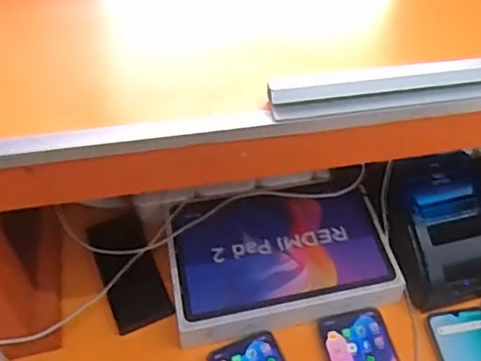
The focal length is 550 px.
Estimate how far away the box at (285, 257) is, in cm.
67.9
